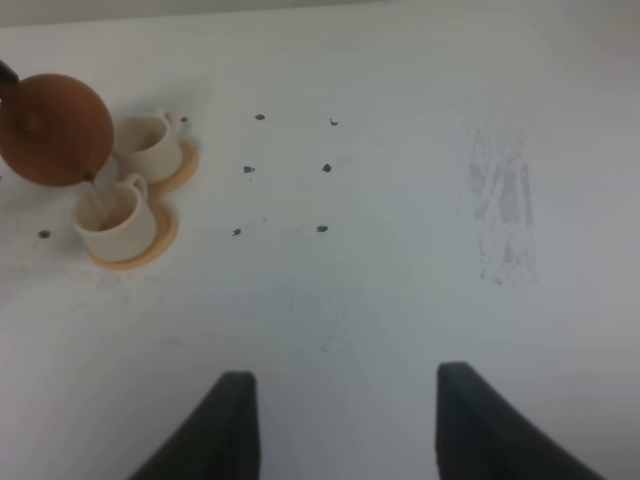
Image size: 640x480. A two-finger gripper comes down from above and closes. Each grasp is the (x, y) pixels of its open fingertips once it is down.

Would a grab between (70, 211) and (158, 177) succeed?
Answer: No

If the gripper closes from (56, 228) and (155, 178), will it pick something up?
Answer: No

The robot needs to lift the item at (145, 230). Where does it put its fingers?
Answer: [[74, 251], [166, 203]]

